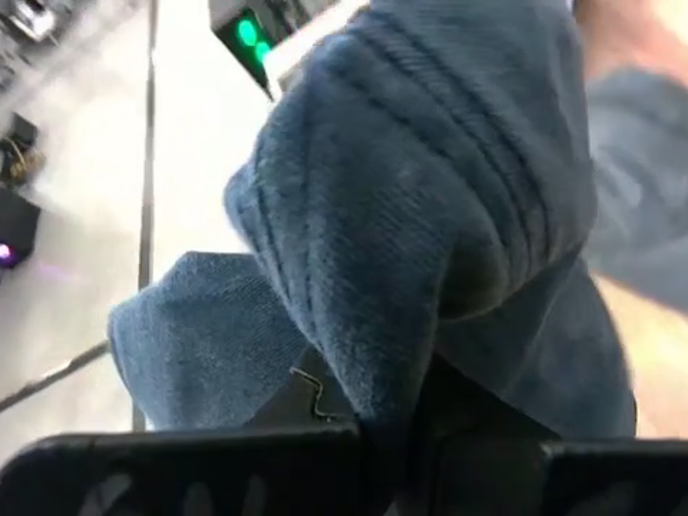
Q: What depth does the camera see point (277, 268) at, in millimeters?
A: 85 millimeters
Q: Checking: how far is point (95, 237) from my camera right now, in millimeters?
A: 2792 millimeters
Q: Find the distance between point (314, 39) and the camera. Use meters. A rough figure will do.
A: 0.76 meters
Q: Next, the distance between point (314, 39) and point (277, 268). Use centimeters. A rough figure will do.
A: 77 centimeters
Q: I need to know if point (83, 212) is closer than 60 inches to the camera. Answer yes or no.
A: no
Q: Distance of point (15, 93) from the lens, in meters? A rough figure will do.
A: 4.70 meters
